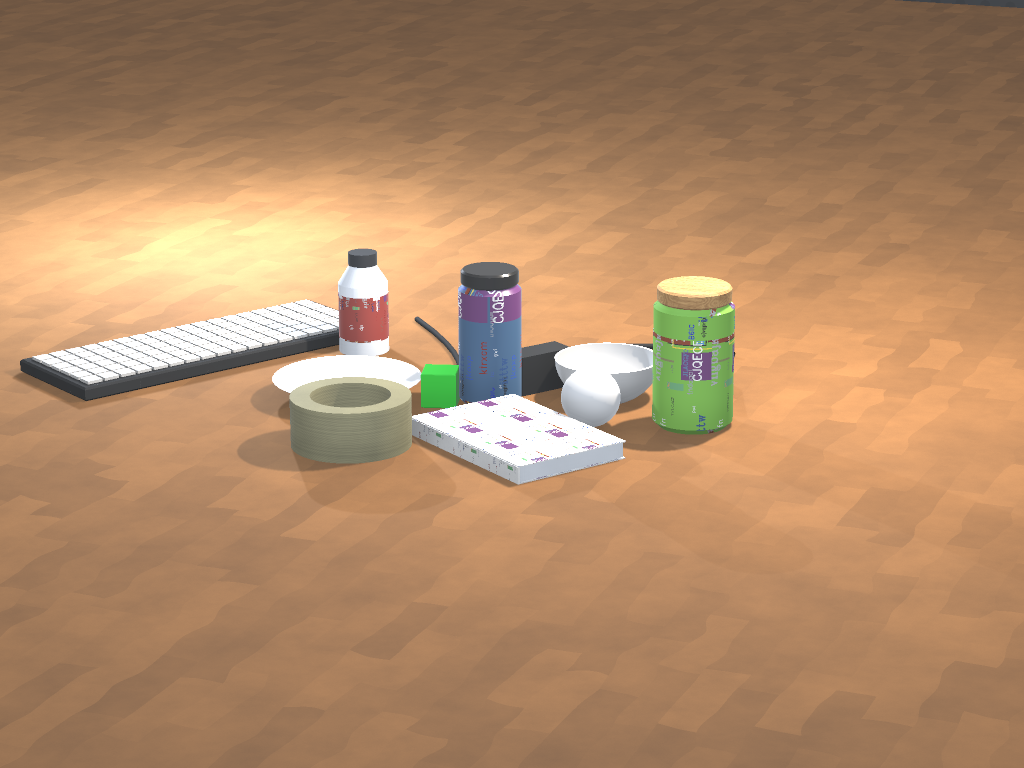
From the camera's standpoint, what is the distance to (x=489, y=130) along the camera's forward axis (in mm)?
3814

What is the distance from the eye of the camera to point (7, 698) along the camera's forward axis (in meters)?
1.91

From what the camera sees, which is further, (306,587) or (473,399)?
(473,399)

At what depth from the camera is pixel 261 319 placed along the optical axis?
2804 mm

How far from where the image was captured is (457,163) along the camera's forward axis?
3.61 m

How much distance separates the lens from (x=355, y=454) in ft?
7.89

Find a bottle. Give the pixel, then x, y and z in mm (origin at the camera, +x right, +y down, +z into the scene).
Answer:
[363, 306], at (-153, -80, 2714)

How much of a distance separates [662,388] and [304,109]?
1.61 metres

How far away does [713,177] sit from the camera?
3.52m

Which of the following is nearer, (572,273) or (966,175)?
(572,273)

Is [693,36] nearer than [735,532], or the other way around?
[735,532]

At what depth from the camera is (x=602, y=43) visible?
14.759 ft

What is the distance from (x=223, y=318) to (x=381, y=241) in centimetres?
42.5

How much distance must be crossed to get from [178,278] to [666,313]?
30.93 inches

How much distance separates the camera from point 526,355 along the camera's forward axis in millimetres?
2595

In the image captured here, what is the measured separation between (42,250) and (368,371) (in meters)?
0.68

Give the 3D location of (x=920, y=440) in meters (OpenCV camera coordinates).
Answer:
(0.383, 0.053, 2.464)

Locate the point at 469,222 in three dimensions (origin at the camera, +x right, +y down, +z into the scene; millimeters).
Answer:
(-53, -202, 3284)
